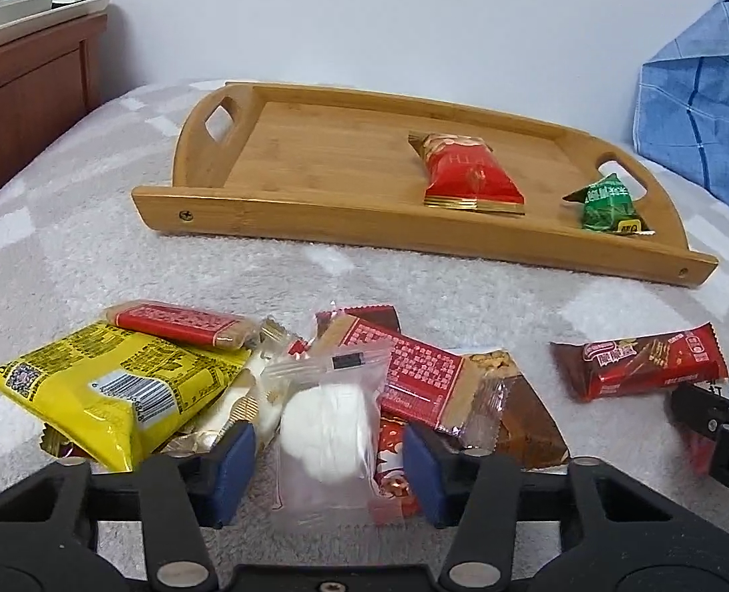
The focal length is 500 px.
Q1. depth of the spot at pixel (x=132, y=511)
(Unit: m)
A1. About 0.083 m.

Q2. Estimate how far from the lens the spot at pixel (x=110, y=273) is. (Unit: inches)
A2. About 9.7 in.

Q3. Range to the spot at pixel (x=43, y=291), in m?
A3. About 0.233 m.

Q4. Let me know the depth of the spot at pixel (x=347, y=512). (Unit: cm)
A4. About 14.0 cm.

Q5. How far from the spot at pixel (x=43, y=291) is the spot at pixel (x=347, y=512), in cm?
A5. About 20.5 cm.

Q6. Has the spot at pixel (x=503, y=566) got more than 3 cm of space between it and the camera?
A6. Yes.

